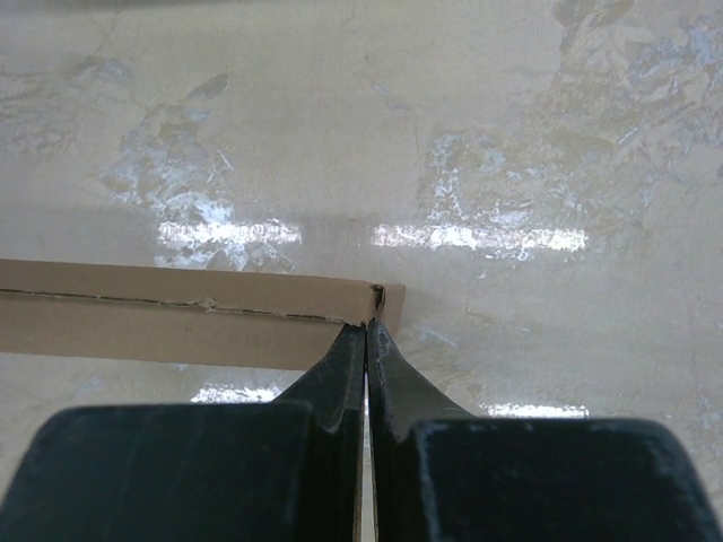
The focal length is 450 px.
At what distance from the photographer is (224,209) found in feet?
0.99

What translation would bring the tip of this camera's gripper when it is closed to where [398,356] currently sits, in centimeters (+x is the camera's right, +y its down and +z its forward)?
(0.8, 0.1, -4.0)

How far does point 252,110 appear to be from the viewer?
0.992 ft

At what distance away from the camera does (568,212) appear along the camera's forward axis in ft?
0.91

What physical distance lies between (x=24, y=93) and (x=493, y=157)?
34.1 centimetres

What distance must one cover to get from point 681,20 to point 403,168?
193 millimetres

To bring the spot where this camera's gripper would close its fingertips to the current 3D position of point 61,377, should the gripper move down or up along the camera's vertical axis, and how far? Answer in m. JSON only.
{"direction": "down", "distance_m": 0.053}

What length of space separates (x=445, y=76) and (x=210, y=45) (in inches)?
6.49

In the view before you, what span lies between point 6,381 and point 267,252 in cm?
21.6

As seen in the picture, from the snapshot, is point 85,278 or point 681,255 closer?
point 85,278

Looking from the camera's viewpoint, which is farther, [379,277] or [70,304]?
[379,277]

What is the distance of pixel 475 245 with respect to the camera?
0.28 meters

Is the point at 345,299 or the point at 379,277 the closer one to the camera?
the point at 345,299

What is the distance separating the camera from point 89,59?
31.8cm

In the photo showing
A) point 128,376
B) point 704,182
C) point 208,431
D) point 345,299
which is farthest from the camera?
point 128,376

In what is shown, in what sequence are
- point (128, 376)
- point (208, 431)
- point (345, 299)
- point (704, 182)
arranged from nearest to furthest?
point (208, 431), point (345, 299), point (704, 182), point (128, 376)

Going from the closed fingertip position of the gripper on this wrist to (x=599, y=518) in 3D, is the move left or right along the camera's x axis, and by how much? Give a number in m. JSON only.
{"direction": "right", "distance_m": 0.016}

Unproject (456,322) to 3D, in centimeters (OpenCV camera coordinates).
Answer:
(5.5, 2.8, 28.1)

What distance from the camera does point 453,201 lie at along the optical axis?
284 mm

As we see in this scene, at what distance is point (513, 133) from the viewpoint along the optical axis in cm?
28.1

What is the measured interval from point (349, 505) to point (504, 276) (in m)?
0.23

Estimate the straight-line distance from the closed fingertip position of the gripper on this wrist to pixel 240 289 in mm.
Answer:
49

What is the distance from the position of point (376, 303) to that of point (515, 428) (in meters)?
0.13

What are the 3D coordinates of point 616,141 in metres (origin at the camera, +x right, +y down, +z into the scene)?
(0.153, -0.085, 0.274)

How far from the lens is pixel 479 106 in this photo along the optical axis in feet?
0.93

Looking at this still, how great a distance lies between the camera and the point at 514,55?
0.928ft

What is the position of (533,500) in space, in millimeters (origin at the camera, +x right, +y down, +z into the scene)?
(11, 15, 30)
